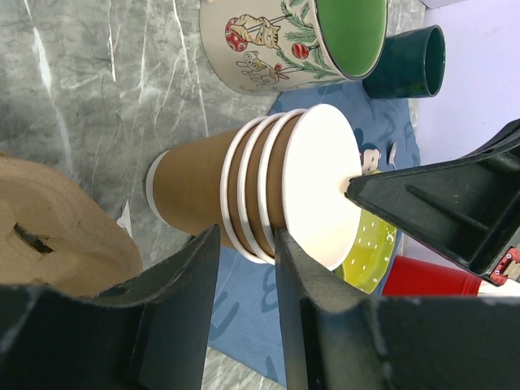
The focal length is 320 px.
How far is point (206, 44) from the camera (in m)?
0.25
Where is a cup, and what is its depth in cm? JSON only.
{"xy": [409, 71], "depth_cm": 40.2}
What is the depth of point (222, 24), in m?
0.23
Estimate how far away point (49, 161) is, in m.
0.19
